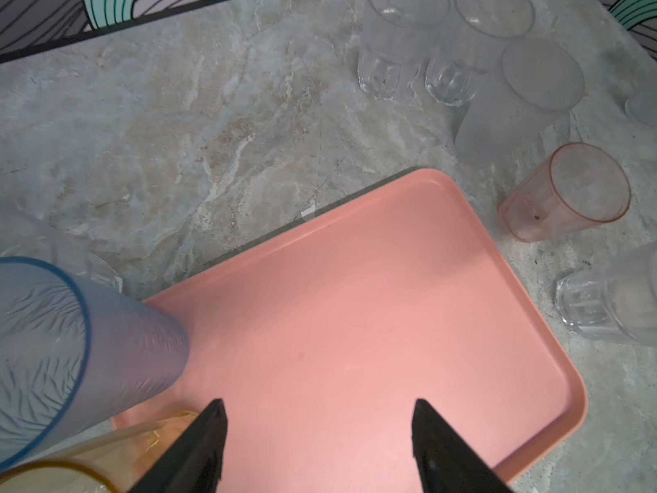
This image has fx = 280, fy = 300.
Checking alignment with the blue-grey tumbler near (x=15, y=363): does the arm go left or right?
Left for the blue-grey tumbler near (x=15, y=363).
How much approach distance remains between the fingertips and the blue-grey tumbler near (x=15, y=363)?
Estimated 4.9 cm.
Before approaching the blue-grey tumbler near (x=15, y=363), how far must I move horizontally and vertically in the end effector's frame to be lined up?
It's 17.1 cm left and 3.4 cm down.
